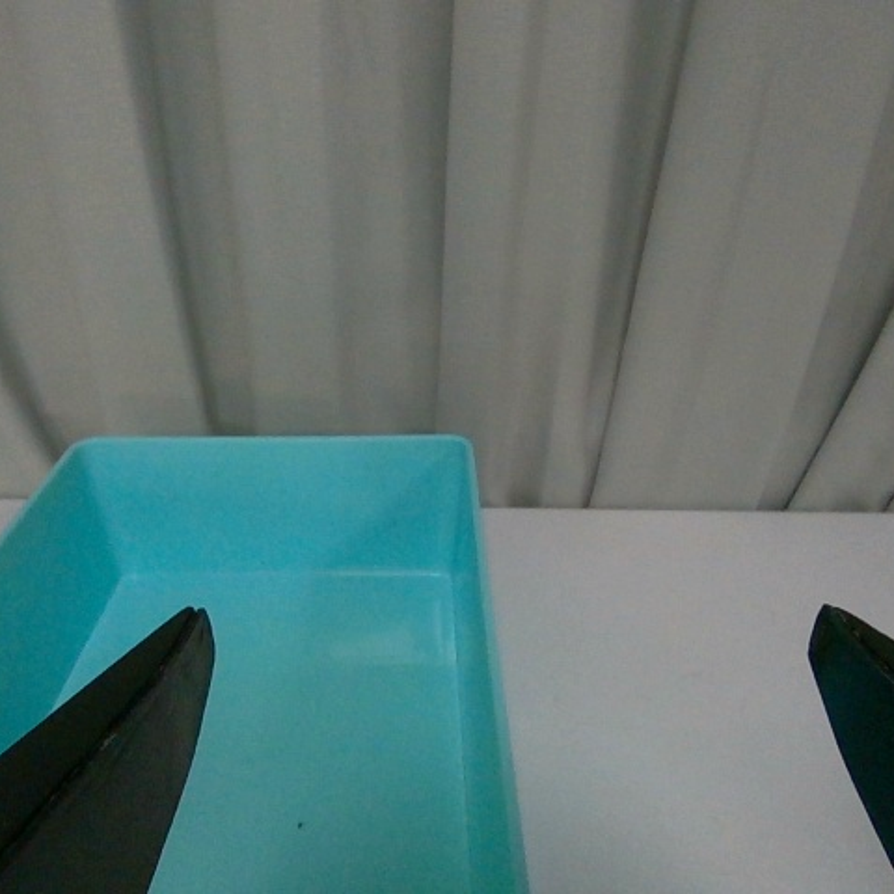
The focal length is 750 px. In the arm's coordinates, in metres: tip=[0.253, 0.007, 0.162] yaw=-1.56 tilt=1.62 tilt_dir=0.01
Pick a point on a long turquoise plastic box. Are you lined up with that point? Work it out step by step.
Long turquoise plastic box: pixel (352, 772)
Where the gripper would land if lowered vertically: below the image
Gap right in the image ≈ -0.042 m
Gap up in the image ≈ 0.173 m
Image right, in the arm's axes = (cos(yaw), sin(yaw)) = (cos(-1.56), sin(-1.56)) = (0.011, -1.000)
Image up, in the arm's axes = (-sin(yaw), cos(yaw)) = (1.000, 0.011)
Move = gap right · image right + gap up · image up = -0.042 · (0.011, -1.000) + 0.173 · (1.000, 0.011) = (0.173, 0.044) m
New position = tip + move = (0.253, 0.007) + (0.173, 0.044) = (0.426, 0.051) m
Length of the move = √(0.173² + 0.044²) = 0.179 m
Lined up (within 0.02 m)? 0.179 ≥ 0.02, so no
